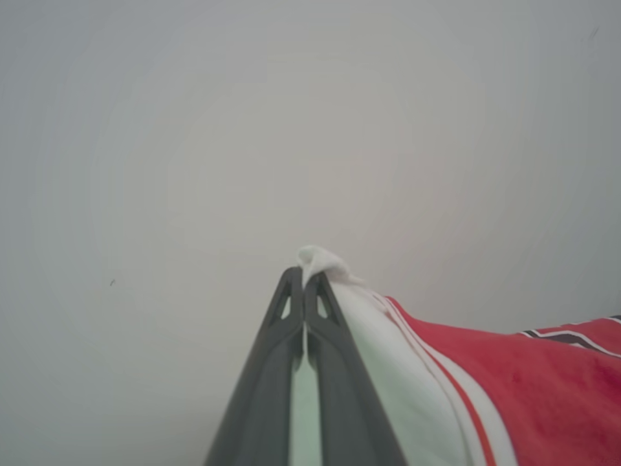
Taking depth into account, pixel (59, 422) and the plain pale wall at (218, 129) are 42.3cm apart.
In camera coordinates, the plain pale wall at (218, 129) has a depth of 31.6cm.
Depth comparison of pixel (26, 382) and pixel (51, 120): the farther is pixel (26, 382).
